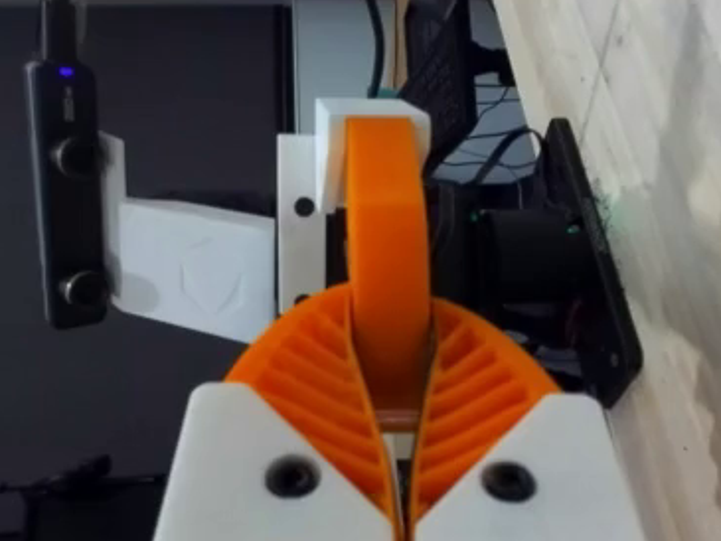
Input: If you measured from the camera, would the spot at (151, 368) or the spot at (676, 26) be closer?
(A) the spot at (676, 26)
(B) the spot at (151, 368)
Output: (A)
Input: Can you see whether the spot at (42, 484) or the spot at (194, 26) is farther from the camera?
(A) the spot at (194, 26)
(B) the spot at (42, 484)
Output: (A)
Input: Going by depth from the camera, is the spot at (573, 89) the nearer one relative to the spot at (346, 77)?
(A) No
(B) Yes
Output: (B)
Input: How far would I have to move to get from the spot at (42, 484) to the spot at (151, 368) in a straight line?
(A) 0.92 metres
(B) 0.42 metres
(C) 1.38 metres
(D) 0.62 metres
Output: (D)
